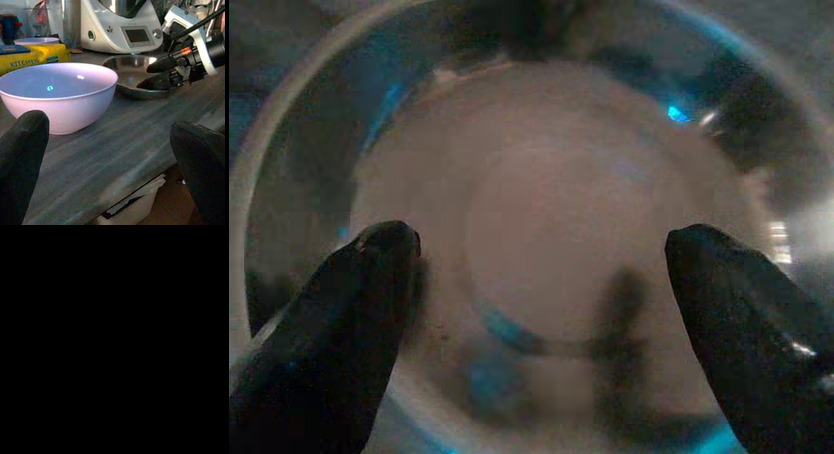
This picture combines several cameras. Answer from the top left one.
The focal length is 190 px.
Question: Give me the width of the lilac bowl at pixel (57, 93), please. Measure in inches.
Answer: Around 4.6in

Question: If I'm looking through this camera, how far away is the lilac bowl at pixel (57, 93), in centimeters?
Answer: Around 28.2cm

